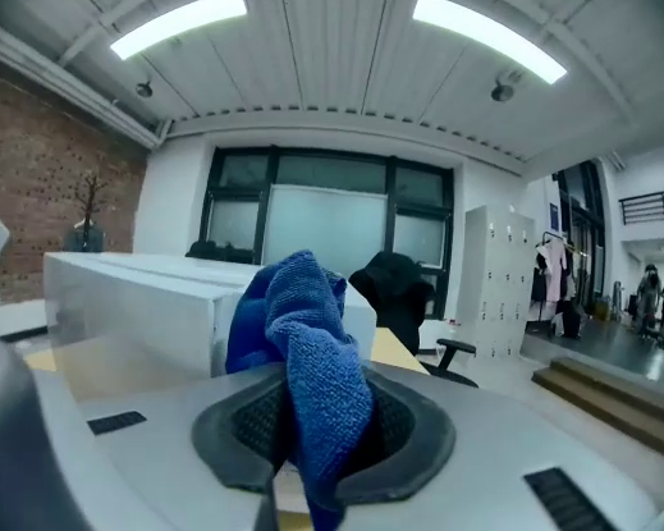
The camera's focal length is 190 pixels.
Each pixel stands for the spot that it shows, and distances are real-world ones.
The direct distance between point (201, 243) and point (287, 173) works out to 152 cm.
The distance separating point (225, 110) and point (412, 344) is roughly 332 cm.
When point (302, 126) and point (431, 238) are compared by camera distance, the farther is point (431, 238).
